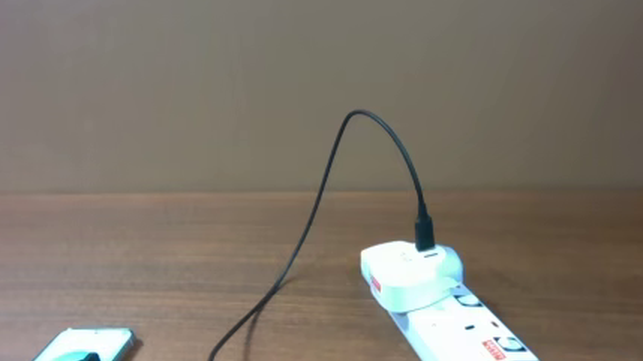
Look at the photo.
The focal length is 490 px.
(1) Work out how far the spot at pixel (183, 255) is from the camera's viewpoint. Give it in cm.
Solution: roughly 52.2 centimetres
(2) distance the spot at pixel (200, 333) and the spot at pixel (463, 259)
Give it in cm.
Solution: roughly 25.2 centimetres
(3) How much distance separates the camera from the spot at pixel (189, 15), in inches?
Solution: roughly 23.4 inches
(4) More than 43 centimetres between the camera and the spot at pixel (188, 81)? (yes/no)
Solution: yes
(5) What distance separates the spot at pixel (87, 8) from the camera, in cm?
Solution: roughly 61.4 centimetres
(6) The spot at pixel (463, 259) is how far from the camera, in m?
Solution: roughly 0.464 metres
